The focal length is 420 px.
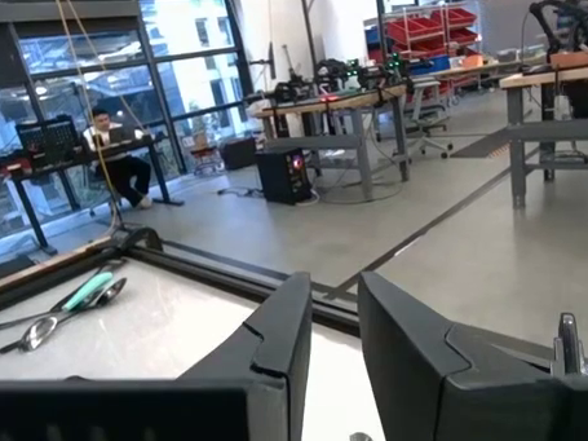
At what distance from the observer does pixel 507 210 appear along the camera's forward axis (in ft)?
9.12

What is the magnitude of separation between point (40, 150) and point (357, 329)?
3817 mm

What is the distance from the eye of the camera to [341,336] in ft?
1.32

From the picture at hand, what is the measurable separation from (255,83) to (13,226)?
2923 mm

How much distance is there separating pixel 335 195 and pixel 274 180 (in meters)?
0.57

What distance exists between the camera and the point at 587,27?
89.54 inches

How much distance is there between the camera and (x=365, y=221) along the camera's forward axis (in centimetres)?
313.4

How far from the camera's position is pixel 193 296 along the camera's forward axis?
55.2cm

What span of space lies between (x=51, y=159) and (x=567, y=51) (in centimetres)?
381.1

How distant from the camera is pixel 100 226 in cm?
402.3

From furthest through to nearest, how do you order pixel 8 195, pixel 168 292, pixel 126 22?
pixel 126 22, pixel 8 195, pixel 168 292

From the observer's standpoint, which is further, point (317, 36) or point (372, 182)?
point (317, 36)

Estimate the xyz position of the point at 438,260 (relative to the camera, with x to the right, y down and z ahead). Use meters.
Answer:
(0.813, 0.224, 2.352)

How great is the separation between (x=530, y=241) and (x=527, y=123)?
741 mm

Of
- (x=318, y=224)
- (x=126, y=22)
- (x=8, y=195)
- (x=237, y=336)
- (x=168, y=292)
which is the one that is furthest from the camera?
(x=126, y=22)

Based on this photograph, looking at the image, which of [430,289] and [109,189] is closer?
[430,289]

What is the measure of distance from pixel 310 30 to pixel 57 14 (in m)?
2.41

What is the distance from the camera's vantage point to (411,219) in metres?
2.97

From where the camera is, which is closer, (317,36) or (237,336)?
(237,336)

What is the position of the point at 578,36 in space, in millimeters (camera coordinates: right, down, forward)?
(1613, -1041, 2347)

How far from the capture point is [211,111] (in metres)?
5.06

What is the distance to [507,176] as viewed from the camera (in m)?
3.42

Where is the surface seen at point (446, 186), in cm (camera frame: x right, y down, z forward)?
(126.5, -27.8, 347.8)
